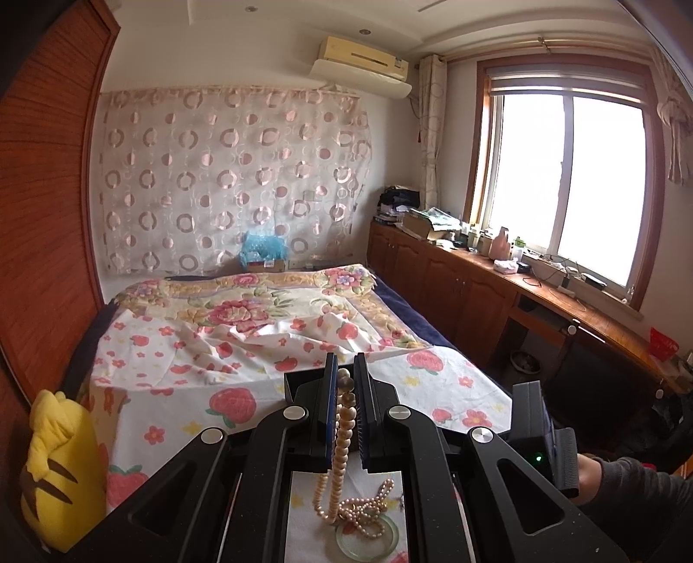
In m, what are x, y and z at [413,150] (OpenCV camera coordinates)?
(0.649, -1.390, 2.252)

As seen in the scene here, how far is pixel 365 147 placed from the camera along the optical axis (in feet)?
6.727

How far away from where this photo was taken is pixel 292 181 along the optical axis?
6.416 ft

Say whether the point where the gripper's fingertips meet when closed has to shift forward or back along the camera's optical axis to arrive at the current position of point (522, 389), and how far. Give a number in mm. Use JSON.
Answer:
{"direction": "forward", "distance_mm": 66}

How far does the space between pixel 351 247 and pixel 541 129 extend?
6.391ft

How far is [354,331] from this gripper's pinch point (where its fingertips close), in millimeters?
797

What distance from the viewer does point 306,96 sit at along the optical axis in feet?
5.460

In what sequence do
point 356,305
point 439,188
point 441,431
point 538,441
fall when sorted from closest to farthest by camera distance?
point 441,431 < point 538,441 < point 356,305 < point 439,188

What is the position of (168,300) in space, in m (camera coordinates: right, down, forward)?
(-0.854, 0.029, 1.079)

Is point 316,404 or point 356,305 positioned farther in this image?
point 356,305

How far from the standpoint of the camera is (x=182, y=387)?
1.215ft

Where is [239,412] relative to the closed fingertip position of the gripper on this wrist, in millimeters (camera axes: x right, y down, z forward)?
(-161, 145, 224)

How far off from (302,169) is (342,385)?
211.7cm

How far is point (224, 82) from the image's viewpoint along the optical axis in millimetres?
1357

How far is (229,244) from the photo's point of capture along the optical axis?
194.8 cm

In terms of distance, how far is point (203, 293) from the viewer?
47.75 inches

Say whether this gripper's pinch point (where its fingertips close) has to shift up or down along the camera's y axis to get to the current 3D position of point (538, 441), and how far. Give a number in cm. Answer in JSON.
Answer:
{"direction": "down", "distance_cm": 7.2}

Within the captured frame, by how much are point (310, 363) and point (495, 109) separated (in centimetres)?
227.9

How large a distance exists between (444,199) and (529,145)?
2.960ft

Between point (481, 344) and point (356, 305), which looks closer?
point (356, 305)

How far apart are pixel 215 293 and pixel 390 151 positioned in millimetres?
1931

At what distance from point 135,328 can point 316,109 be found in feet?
6.428

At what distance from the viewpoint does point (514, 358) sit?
146.4 cm

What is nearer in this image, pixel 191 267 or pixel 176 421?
pixel 176 421

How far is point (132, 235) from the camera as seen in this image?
1522mm

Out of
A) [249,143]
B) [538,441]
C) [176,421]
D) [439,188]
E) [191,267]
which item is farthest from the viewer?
[439,188]

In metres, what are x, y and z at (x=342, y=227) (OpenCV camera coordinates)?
(-0.029, -0.589, 2.276)
